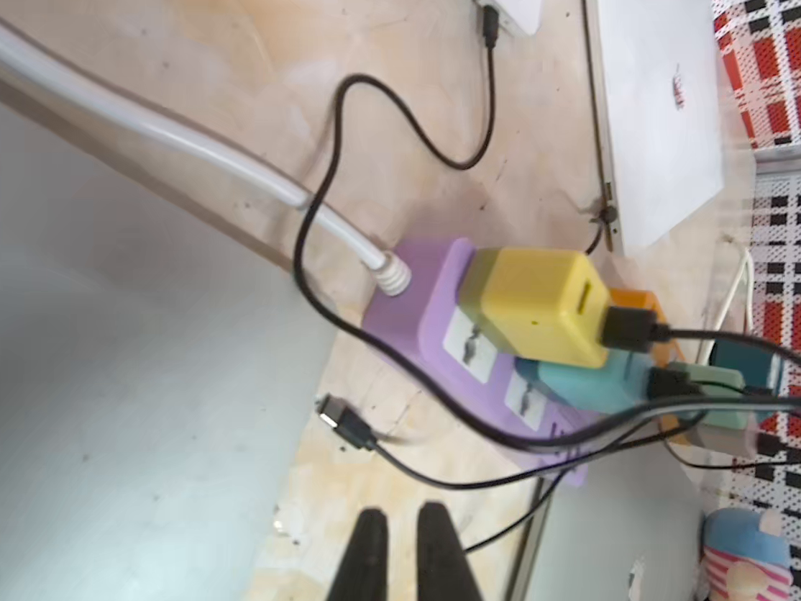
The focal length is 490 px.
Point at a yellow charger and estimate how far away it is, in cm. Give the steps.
Pixel: (533, 293)
Opposite edges: (458, 293), (605, 312)
Size in the image = √((605 − 458)² + (312 − 293)²) = 148 px
True size ≈ 5.2 cm
Depth = focal length × true size ÷ size in the image = 490 × 5.2 ÷ 148 = 17.2 cm
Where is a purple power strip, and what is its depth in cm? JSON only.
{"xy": [409, 320], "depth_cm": 17.9}
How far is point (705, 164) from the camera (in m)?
0.491
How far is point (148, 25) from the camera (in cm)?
13.7
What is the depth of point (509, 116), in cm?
26.8
